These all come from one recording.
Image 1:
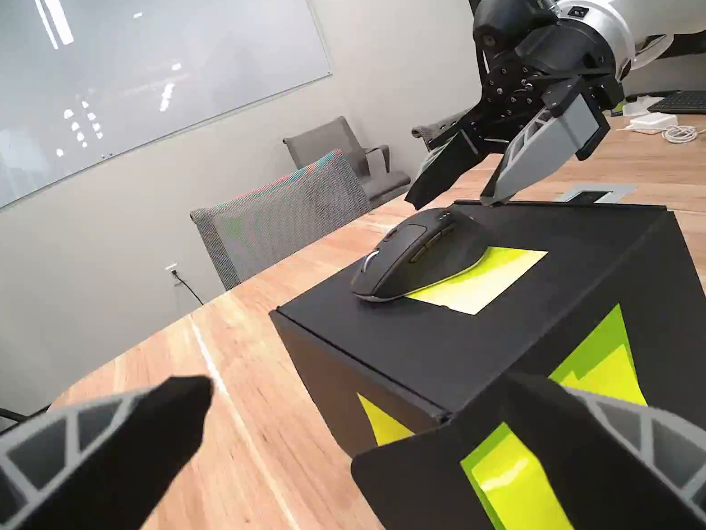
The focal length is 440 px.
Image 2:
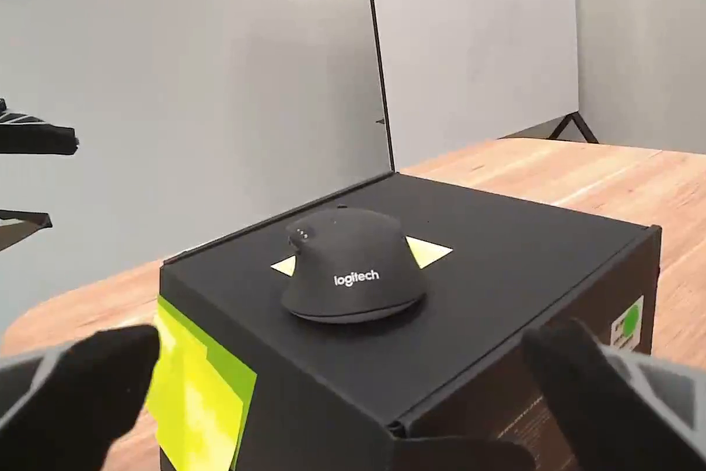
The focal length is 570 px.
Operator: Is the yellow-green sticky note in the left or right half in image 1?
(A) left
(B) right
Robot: B
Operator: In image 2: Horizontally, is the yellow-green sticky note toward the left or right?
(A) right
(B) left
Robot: B
